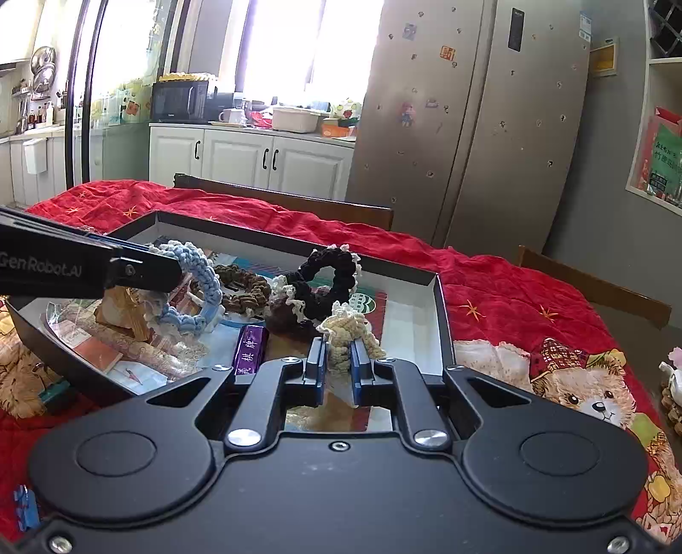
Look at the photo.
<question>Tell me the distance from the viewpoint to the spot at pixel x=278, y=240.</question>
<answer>12.2 in</answer>
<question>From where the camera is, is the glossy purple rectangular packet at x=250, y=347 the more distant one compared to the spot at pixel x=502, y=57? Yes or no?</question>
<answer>no</answer>
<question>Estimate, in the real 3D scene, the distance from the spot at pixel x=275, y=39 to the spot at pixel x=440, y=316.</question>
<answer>88.6 in</answer>
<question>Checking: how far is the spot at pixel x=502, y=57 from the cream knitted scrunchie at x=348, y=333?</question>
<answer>51.5 in</answer>
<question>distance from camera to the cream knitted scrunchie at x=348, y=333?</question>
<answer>5.6 in</answer>
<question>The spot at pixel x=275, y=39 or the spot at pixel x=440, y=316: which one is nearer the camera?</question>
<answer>the spot at pixel x=440, y=316</answer>
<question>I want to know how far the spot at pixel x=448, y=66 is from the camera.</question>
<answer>38.5 in</answer>
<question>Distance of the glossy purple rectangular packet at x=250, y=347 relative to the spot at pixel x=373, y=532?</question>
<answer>7.0 in</answer>
